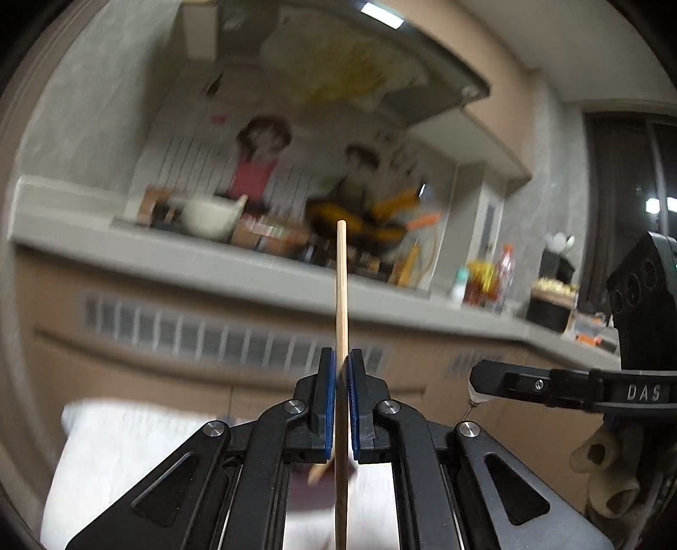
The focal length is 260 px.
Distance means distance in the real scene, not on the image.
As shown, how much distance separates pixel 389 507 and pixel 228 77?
135.2 centimetres

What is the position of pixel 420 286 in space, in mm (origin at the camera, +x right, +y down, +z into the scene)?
(386, 0, 1195)

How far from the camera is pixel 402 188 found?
109.1 cm

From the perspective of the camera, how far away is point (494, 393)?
0.112 meters

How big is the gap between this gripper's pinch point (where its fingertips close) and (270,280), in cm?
25.8

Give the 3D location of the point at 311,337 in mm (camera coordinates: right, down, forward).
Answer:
(-47, 87, 436)

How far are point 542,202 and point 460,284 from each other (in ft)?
2.051

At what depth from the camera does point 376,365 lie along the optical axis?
0.505 metres

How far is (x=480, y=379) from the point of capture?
0.118m

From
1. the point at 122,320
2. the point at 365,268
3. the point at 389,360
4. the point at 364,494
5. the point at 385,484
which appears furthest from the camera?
the point at 365,268

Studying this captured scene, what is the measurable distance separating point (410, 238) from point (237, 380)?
944 millimetres

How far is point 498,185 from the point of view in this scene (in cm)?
107.3

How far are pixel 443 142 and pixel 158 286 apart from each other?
48.85 inches

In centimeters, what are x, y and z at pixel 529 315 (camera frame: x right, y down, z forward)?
(73.3, 11.4, 80.3)

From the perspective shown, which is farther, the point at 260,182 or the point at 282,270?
the point at 260,182

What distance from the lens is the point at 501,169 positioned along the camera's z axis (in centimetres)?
102.6

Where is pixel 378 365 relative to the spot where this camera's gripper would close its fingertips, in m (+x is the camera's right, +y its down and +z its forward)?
(0.078, 0.126, 0.376)

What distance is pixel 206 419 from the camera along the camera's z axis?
387 millimetres

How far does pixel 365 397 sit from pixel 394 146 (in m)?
1.183

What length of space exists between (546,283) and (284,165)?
3.532 ft

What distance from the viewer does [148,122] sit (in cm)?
60.3

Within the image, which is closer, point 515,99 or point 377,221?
point 377,221

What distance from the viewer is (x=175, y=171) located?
73.5cm

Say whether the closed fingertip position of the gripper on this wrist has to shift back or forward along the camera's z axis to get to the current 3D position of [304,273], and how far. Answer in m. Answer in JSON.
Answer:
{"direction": "forward", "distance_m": 0.252}

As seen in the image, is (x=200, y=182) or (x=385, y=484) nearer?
(x=385, y=484)

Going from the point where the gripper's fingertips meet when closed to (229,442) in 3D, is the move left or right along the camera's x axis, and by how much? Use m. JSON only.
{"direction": "left", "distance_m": 0.034}

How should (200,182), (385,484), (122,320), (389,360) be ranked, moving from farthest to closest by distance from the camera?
(200,182)
(389,360)
(385,484)
(122,320)
